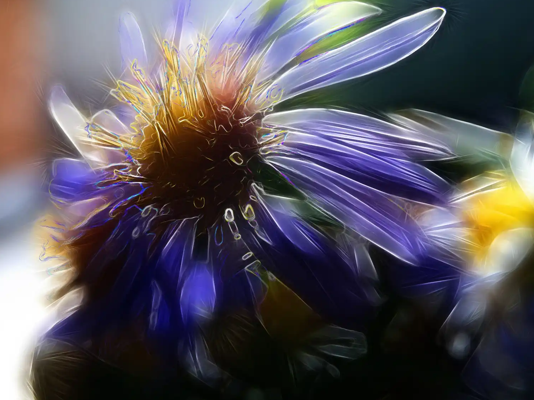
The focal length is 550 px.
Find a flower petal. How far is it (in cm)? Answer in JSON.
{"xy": [359, 55], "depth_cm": 4.1}
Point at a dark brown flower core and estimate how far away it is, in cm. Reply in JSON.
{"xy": [191, 135], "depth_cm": 4.3}
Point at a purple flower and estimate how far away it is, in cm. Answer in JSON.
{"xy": [241, 171], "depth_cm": 4.3}
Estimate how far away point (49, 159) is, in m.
0.043
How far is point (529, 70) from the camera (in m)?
0.041
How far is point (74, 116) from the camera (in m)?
0.043
